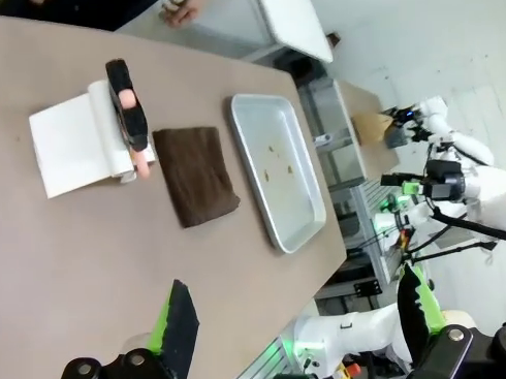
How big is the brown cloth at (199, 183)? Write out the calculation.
Real span ≈ 16.0 cm
Endpoints: (183, 129), (211, 219)
Span in pixels = √((211 - 183)² + (219 - 129)²) = 94 px
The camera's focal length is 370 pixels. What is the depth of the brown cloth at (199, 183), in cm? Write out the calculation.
Depth = focal length · real span / span in pixels = 370 · 16.0 / 94 = 63.0 cm
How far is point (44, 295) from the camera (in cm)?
34.5
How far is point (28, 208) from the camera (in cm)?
35.4
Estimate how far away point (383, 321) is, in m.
0.931
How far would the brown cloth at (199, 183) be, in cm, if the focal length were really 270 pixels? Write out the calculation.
Depth = focal length · real span / span in pixels = 270 · 16.0 / 94 = 46.0 cm
